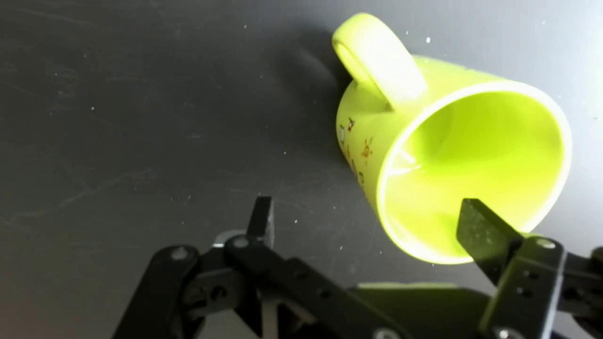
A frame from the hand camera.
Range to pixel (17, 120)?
209 mm.
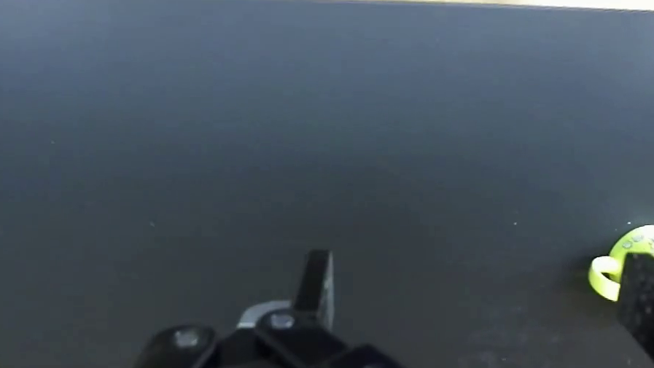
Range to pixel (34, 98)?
542 mm.
